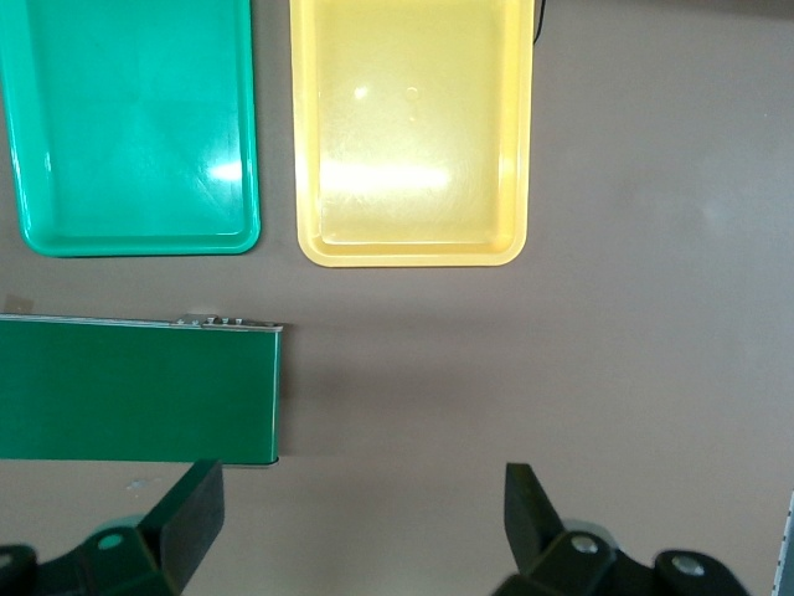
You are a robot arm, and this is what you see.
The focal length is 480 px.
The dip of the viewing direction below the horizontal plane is 80°.
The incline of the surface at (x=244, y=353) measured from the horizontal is 2°.
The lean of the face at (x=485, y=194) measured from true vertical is 89°.
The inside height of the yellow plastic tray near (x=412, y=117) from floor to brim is 2.2 cm.
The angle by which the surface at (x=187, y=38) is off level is 0°.
